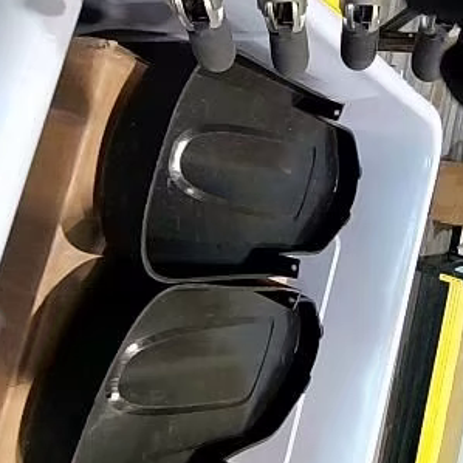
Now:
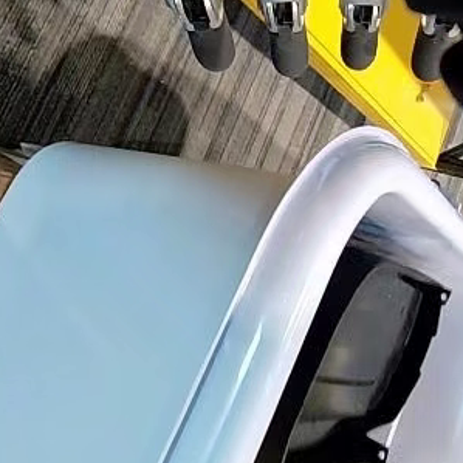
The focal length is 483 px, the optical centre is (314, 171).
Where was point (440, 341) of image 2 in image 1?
[365, 183]
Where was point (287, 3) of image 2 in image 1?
on the gripper
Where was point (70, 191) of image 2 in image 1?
out of view
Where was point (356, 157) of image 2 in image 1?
out of view
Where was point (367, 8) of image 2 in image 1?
on the gripper
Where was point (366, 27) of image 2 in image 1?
on the gripper
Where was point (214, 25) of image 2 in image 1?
on the gripper
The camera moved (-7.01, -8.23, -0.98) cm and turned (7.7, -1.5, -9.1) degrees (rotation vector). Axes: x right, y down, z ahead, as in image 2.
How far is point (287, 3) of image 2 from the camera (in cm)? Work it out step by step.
Match in image 1: it moves with the camera, so can't triangulate
Depth by eye ≈ 15.8 cm
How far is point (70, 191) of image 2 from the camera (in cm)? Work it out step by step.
Match in image 1: out of view, so can't triangulate
Depth by eye ≈ 31.2 cm
